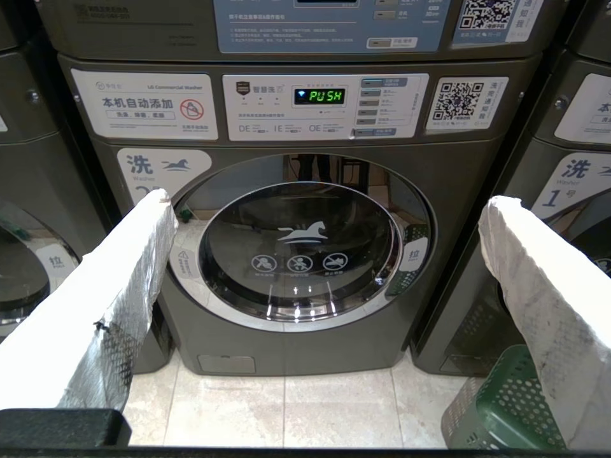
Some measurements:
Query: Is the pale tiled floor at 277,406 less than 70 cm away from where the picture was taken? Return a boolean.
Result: False
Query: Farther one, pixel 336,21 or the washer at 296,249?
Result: The washer at 296,249
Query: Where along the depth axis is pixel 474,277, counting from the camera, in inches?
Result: 36.8 in
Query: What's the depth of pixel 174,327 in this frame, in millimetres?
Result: 1049 mm
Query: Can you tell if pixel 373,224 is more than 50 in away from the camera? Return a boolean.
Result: False
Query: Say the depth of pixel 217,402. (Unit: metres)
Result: 1.191 m
